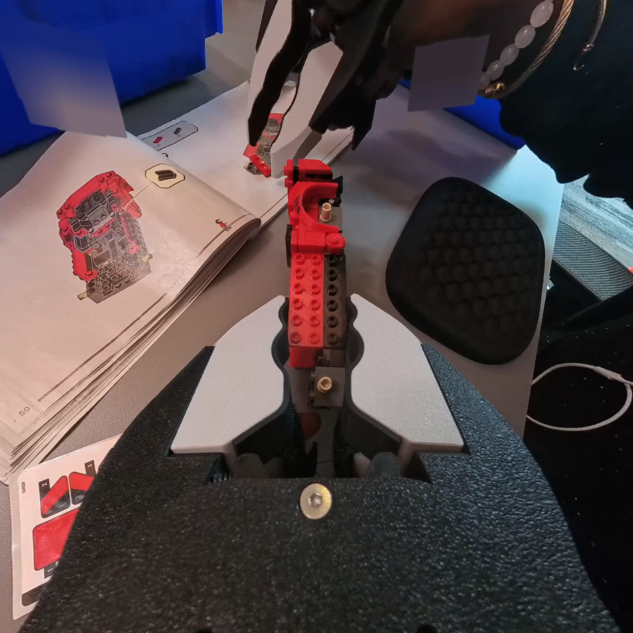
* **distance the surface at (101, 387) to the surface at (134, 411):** 2.2 centimetres
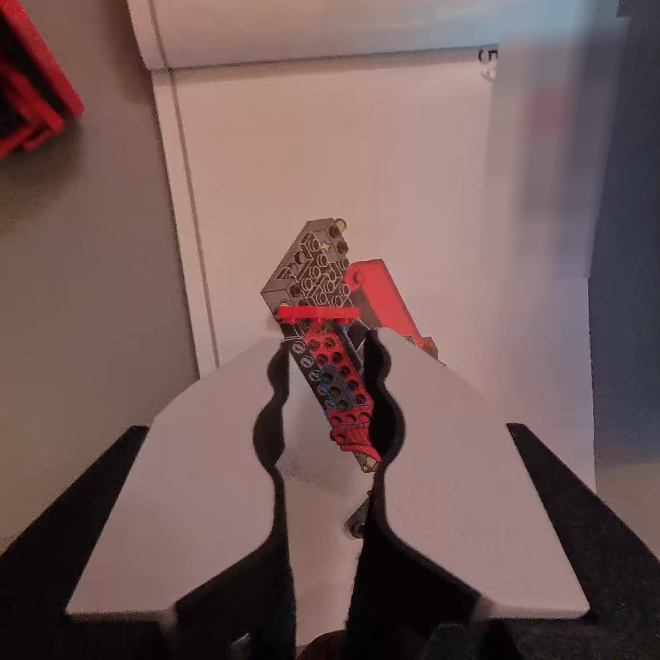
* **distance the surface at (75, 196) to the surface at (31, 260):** 2.3 centimetres
